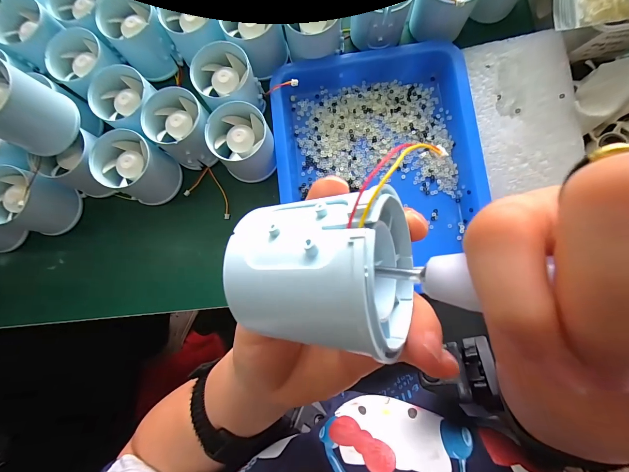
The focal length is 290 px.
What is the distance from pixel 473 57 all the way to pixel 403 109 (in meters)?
0.071

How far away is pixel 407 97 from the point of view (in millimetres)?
277

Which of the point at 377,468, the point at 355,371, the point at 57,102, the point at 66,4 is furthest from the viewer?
the point at 66,4

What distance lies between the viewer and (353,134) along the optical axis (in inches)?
10.90

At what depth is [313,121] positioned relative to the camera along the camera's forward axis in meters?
0.282

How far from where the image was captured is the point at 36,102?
0.213 m

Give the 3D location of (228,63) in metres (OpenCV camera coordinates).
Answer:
(-0.077, -0.154, 0.259)

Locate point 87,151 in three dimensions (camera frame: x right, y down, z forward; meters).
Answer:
(-0.189, -0.070, 0.241)

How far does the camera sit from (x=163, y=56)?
0.282m

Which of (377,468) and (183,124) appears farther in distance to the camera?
(183,124)

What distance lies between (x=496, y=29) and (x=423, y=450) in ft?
1.244

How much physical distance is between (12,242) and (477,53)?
0.470 meters

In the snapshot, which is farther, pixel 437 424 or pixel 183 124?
pixel 183 124

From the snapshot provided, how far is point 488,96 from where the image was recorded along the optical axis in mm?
253

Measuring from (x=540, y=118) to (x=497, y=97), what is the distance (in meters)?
0.039

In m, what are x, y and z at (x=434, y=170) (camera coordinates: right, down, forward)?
(0.111, -0.061, 0.267)

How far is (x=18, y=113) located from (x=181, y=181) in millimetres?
118

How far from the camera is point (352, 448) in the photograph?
176 mm

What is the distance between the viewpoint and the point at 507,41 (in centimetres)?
25.4

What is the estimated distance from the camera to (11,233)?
27.0 centimetres

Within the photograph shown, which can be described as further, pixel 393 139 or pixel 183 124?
pixel 393 139

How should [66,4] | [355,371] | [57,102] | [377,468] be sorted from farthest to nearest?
[66,4], [57,102], [377,468], [355,371]
